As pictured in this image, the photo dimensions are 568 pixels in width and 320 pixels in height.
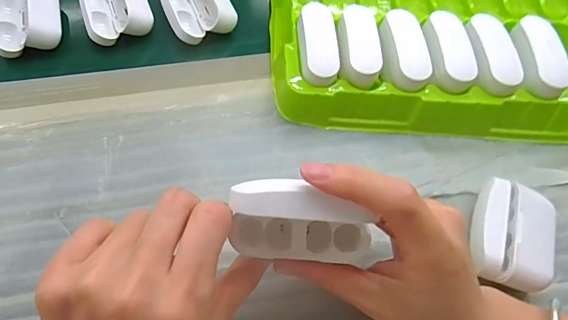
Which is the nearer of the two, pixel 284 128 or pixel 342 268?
pixel 342 268

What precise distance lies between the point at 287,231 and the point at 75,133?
0.578 ft

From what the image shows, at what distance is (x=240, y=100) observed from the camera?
30.4 cm

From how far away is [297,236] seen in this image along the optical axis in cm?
19.7

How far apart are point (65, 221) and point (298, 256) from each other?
156mm

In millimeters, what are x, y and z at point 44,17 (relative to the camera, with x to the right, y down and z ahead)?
(-189, -113, 300)

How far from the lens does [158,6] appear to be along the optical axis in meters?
0.334

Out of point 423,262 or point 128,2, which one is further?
point 128,2

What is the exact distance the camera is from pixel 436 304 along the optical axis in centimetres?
19.6

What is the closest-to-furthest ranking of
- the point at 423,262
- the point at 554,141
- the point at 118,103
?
the point at 423,262 → the point at 118,103 → the point at 554,141

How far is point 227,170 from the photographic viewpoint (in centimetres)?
27.8

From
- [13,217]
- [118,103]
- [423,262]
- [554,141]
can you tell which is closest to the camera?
[423,262]

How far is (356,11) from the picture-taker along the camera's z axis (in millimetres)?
305

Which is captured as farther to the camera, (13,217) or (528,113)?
(528,113)

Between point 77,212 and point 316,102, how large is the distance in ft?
0.592

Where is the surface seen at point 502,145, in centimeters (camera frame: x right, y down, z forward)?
(15.4, -1.2, 32.1)

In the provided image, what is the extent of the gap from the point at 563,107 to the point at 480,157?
63mm

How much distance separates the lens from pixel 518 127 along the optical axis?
0.320 m

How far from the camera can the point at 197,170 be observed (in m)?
0.275

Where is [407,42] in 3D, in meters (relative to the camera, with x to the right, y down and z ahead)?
(0.084, -0.082, 0.299)

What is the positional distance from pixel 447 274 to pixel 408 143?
0.135 meters

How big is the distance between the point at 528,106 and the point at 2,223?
14.12 inches

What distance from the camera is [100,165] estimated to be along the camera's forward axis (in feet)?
0.886
